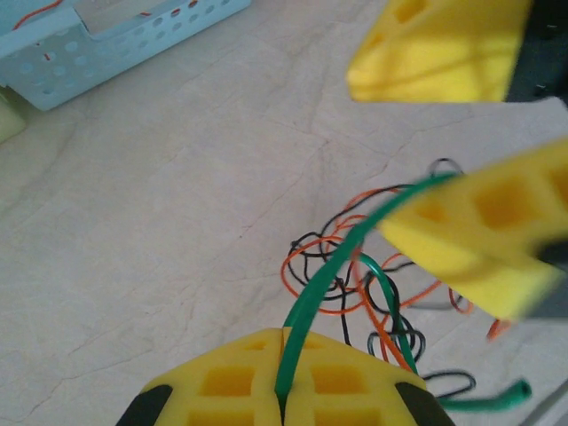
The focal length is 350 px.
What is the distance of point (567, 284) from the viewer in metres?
0.062

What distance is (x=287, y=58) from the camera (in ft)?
0.977

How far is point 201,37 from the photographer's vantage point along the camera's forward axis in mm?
289

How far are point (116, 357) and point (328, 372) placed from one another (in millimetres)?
223

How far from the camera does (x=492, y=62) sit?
11.7 cm

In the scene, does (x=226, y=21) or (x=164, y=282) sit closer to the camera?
(x=164, y=282)

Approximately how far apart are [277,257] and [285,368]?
0.205 metres

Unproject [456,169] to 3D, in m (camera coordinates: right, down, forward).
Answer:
(0.157, -0.040, 0.307)

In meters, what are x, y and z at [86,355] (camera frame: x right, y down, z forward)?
(-0.134, 0.098, 0.240)

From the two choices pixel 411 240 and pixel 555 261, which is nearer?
pixel 555 261

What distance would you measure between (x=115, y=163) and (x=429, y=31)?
0.231 metres

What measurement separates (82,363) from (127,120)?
0.180m

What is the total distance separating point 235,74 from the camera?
11.35 inches

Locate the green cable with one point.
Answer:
(297, 328)

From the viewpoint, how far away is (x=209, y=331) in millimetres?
255

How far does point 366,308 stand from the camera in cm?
26.7

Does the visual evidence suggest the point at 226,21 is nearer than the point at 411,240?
No

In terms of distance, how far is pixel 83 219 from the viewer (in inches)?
9.97
